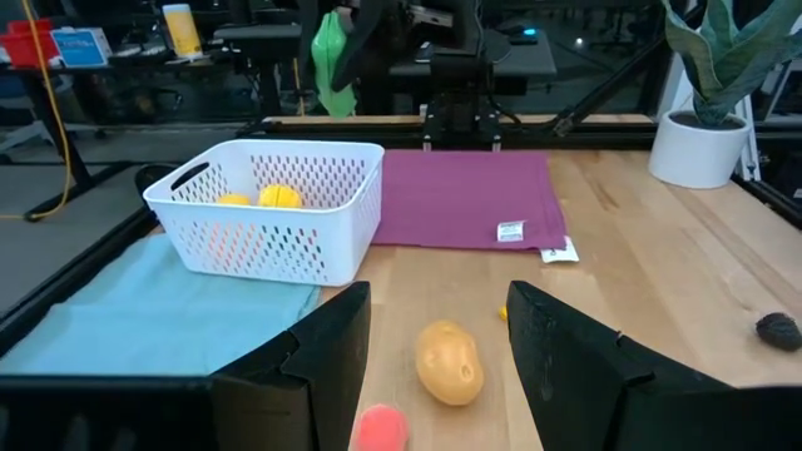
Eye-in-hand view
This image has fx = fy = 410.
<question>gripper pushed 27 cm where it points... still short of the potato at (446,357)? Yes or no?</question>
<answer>no</answer>
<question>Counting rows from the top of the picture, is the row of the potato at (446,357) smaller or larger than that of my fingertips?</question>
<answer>larger</answer>
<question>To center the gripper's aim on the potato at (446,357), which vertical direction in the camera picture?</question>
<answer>down</answer>
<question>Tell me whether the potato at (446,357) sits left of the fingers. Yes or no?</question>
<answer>no</answer>
